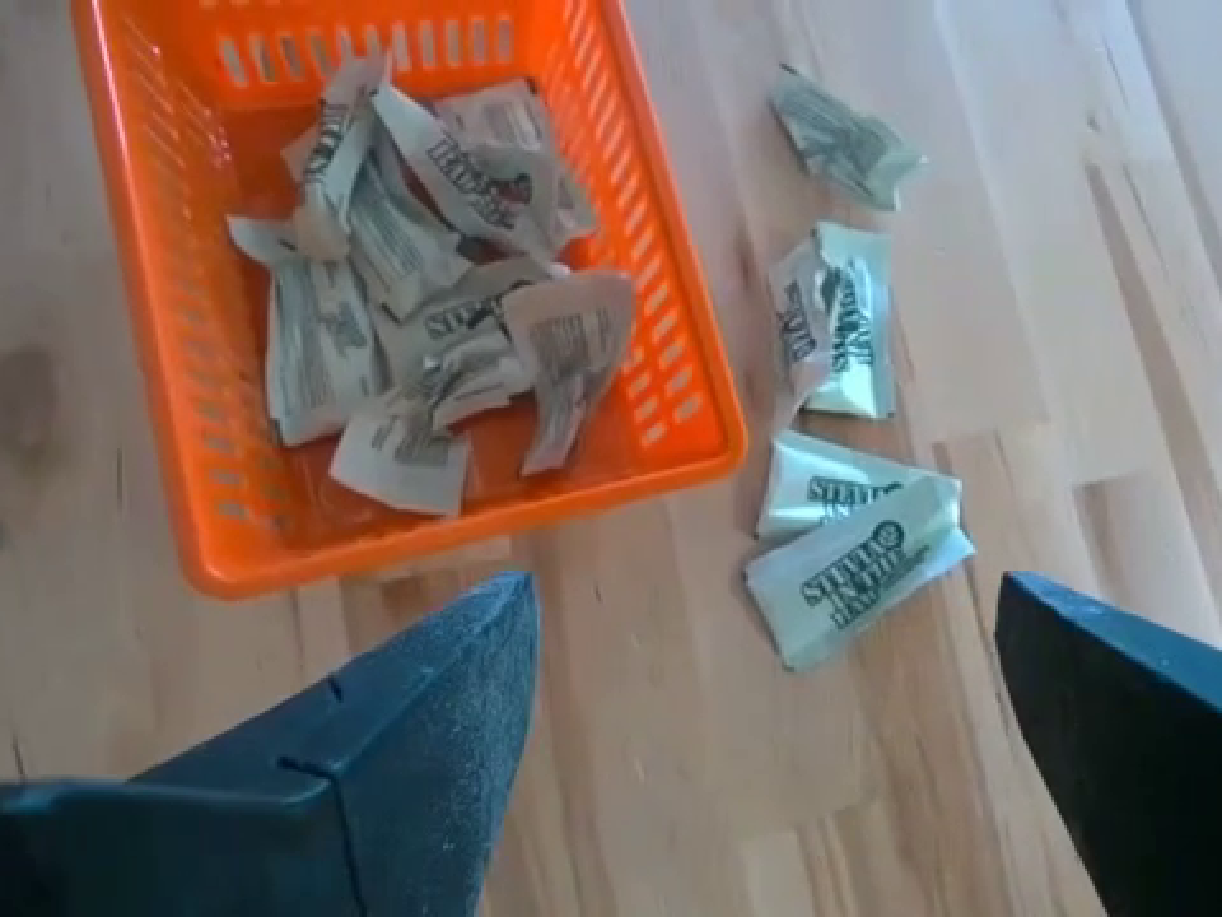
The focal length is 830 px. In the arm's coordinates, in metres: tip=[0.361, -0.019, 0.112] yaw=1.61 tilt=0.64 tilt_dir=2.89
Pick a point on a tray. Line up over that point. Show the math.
Tray: pixel (182, 485)
Where the gripper would land: (643, 637)
Error right in the picture ≈ -0.096 m
Error up in the picture ≈ 0.025 m
Picture right, in the arm's axes = (cos(yaw), sin(yaw)) = (cos(1.61), sin(1.61)) = (-0.039, 0.999)
Picture up, in the arm's axes = (-sin(yaw), cos(yaw)) = (-0.999, -0.039)
Move = error right × picture right + error up × picture up = -0.096 × (-0.039, 0.999) + 0.025 × (-0.999, -0.039) = (-0.021, -0.097) m
Goal = tip + move = (0.361, -0.019) + (-0.021, -0.097) = (0.340, -0.116) m
Distance to move = √((-0.021)² + (-0.097)²) = 0.099 m
Lined up before moving (within 0.02 m)? 0.099 ≥ 0.02, so no
